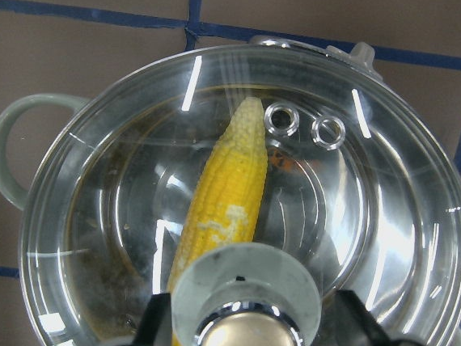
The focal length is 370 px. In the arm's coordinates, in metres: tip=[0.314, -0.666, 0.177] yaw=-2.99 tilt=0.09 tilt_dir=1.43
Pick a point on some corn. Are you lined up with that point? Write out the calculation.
Corn: pixel (225, 206)
Spot straight below the gripper: (252, 310)
Offset right in the image ≈ -0.013 m
Offset up in the image ≈ 0.021 m
Image right, in the arm's axes = (cos(yaw), sin(yaw)) = (cos(-2.99), sin(-2.99)) = (-0.989, -0.151)
Image up, in the arm's axes = (-sin(yaw), cos(yaw)) = (0.151, -0.989)
Move = offset right · image right + offset up · image up = -0.013 · (-0.989, -0.151) + 0.021 · (0.151, -0.989) = (0.016, -0.019) m
Goal = tip + move = (0.314, -0.666) + (0.016, -0.019) = (0.330, -0.685) m
Distance to move = √(0.016² + (-0.019)²) = 0.025 m
Lined up (within 0.02 m)? 0.025 ≥ 0.02, so no
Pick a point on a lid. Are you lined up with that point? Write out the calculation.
Lid: pixel (365, 204)
Spot straight below the gripper: (252, 310)
Offset right in the image ≈ 0.082 m
Offset up in the image ≈ 0.018 m
Image right, in the arm's axes = (cos(yaw), sin(yaw)) = (cos(-2.99), sin(-2.99)) = (-0.989, -0.151)
Image up, in the arm's axes = (-sin(yaw), cos(yaw)) = (0.151, -0.989)
Move = offset right · image right + offset up · image up = 0.082 · (-0.989, -0.151) + 0.018 · (0.151, -0.989) = (-0.078, -0.030) m
Goal = tip + move = (0.314, -0.666) + (-0.078, -0.030) = (0.236, -0.696) m
Distance to move = √((-0.078)² + (-0.030)²) = 0.084 m
Lined up (within 0.02 m)? 0.084 ≥ 0.02, so no
